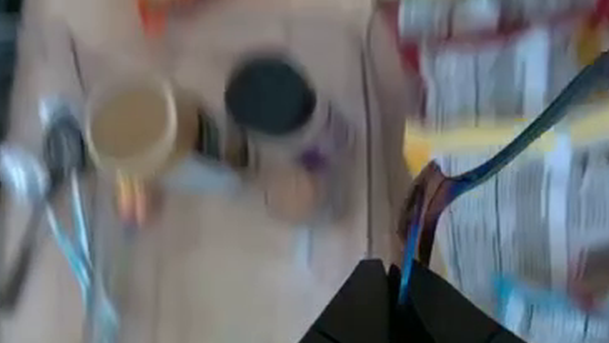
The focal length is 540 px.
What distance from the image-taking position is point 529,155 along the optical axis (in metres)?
0.24

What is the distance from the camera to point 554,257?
24.2 centimetres

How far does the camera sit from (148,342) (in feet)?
1.29

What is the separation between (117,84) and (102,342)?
8.14 inches

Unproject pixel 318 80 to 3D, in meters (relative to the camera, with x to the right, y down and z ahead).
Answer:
(0.011, -0.065, 0.387)

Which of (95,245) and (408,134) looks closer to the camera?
(408,134)

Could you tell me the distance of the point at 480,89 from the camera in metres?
0.24

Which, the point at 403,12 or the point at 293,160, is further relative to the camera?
the point at 293,160

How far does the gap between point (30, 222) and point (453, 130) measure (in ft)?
1.15

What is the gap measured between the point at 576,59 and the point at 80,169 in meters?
0.36

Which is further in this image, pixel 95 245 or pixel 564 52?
pixel 95 245

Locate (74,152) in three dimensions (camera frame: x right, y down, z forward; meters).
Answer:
(-0.179, -0.015, 0.429)

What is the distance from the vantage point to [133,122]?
11.84 inches

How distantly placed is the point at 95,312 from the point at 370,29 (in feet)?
0.95

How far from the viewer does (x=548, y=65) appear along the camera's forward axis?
0.763 ft

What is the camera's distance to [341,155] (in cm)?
33.9

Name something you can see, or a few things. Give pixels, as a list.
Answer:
- thin blue utensil (511, 147)

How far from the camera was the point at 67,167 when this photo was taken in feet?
1.42
